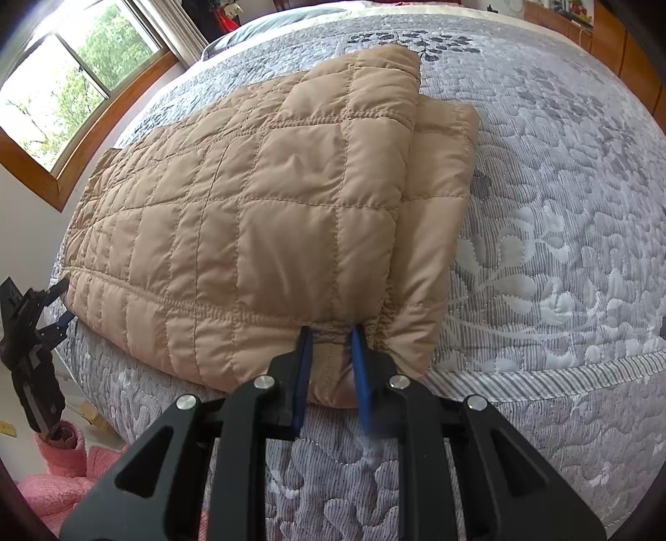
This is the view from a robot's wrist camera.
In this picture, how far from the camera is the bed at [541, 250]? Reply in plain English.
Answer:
It's 0.118 m away.
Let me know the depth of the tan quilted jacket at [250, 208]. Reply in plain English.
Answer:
Estimated at 0.123 m.
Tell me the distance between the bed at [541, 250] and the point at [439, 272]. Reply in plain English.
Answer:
0.082 m or so.
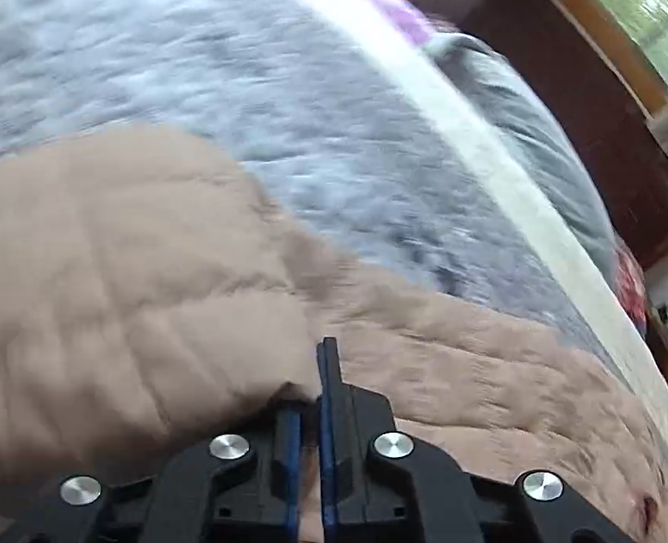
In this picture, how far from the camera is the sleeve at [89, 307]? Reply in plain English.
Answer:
It's 0.099 m away.
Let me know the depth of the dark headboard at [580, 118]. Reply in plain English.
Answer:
Estimated at 2.247 m.
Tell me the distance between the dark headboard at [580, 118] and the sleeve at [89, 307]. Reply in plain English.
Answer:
2.685 m or so.
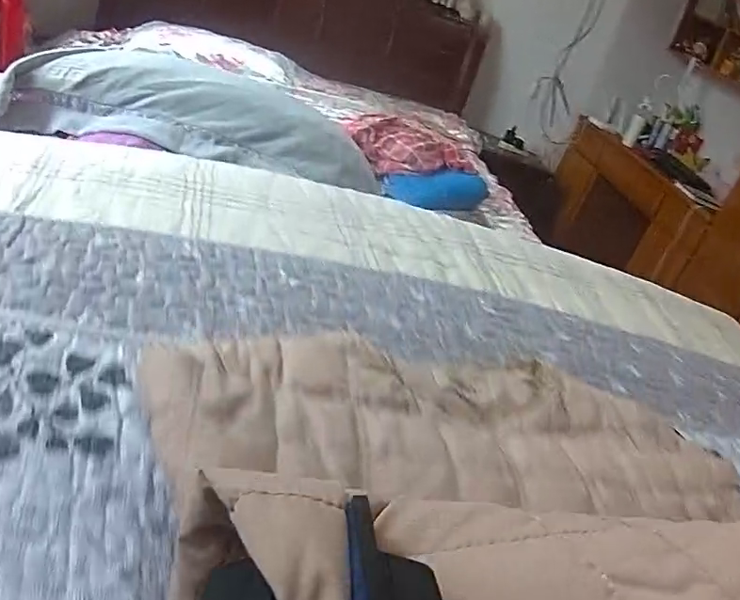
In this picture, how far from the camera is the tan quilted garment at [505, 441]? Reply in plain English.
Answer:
It's 0.404 m away.
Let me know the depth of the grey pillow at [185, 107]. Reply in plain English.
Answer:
Estimated at 0.894 m.
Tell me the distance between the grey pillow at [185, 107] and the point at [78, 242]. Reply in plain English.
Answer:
0.518 m or so.
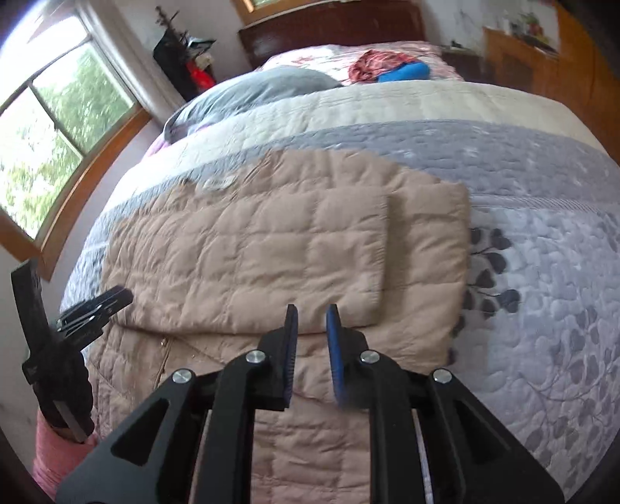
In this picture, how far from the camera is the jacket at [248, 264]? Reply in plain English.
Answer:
It's 0.209 m away.
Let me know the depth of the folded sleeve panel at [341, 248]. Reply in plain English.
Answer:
Estimated at 0.190 m.
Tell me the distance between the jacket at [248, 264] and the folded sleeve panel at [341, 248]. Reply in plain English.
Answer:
0.084 m or so.
